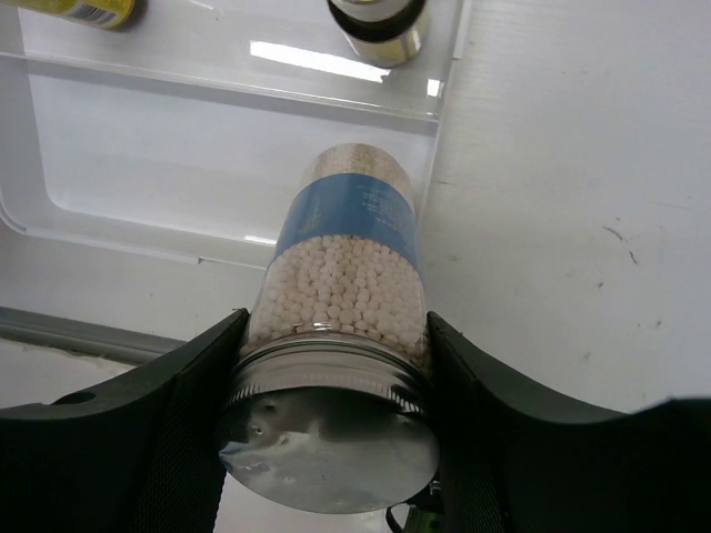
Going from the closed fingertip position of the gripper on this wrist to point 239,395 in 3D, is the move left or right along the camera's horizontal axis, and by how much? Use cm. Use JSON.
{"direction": "left", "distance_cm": 2.0}

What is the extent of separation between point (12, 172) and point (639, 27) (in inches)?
15.12

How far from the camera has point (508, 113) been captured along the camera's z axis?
0.258 metres

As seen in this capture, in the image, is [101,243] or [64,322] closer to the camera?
[101,243]

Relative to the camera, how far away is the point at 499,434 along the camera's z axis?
73 millimetres

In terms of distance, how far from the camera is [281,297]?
0.122m

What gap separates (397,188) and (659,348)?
0.246 metres

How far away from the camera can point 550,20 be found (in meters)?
0.238

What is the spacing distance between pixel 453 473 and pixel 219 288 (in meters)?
0.257

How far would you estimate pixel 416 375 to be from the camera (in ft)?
0.340

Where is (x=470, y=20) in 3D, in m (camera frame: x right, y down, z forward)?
(0.064, -0.142, 0.242)

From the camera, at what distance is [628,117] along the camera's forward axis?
251mm

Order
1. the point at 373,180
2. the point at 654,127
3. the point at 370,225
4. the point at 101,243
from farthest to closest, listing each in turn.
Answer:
1. the point at 101,243
2. the point at 654,127
3. the point at 373,180
4. the point at 370,225

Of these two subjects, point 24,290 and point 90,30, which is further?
point 24,290

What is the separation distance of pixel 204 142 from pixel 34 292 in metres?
0.202

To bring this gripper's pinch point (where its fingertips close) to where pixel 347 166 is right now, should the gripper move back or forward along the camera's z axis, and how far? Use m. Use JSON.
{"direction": "forward", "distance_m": 0.033}

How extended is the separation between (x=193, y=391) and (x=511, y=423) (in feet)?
0.222

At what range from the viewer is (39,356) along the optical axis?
1.206 ft

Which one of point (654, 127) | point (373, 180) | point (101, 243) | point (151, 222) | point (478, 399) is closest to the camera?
point (478, 399)

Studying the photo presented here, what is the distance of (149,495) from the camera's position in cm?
7.7

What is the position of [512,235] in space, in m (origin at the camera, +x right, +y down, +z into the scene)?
(0.103, -0.024, 0.286)

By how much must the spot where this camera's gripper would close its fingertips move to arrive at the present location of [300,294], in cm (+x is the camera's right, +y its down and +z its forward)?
(-0.9, -1.1, -3.0)

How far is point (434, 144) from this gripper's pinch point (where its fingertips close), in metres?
0.161

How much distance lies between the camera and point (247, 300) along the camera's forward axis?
32.8cm

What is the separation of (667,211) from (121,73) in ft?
1.155

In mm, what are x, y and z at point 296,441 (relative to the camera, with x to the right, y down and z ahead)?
(-14, 39, 100)

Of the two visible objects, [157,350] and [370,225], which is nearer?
[370,225]
